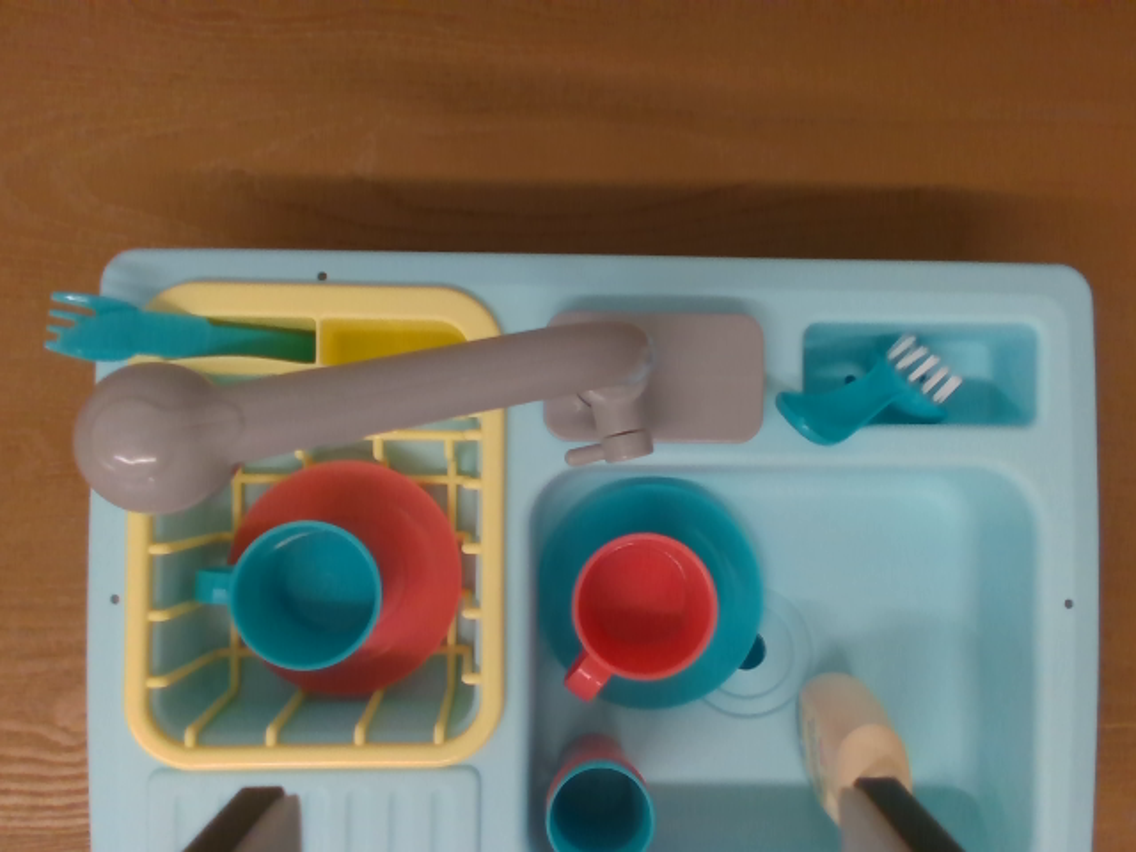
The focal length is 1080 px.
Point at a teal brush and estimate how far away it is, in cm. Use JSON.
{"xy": [872, 394], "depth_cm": 42.9}
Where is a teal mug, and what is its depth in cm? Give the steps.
Location: (306, 595)
Edge pixels: (247, 645), (348, 533)
Span in the image = √((348 - 247)² + (645 - 533)²) = 151 px
Real span ≈ 6.2 cm
Depth = focal length · real span / span in the image = 1080 · 6.2 / 151 = 44.3 cm
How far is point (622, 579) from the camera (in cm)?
47.7
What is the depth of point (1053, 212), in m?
0.525
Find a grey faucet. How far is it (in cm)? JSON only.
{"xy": [355, 398], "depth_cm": 24.5}
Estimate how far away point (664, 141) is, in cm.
52.3
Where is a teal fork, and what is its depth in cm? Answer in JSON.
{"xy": [107, 327], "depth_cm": 39.2}
